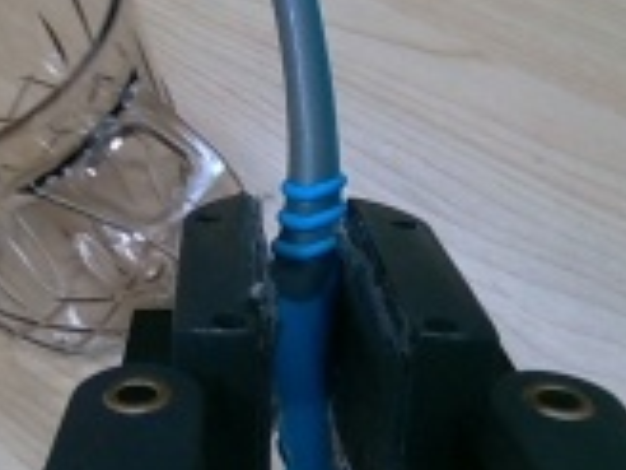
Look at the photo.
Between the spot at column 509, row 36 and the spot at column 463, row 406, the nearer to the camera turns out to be the spot at column 463, row 406.
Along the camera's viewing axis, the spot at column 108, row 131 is 15.7 cm out.
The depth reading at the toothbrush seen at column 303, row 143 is 9.3 cm.
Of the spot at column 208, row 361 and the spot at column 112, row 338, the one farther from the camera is the spot at column 112, row 338.
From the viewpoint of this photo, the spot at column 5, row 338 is 23.3 cm away.
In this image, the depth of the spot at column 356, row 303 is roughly 9.2 cm.
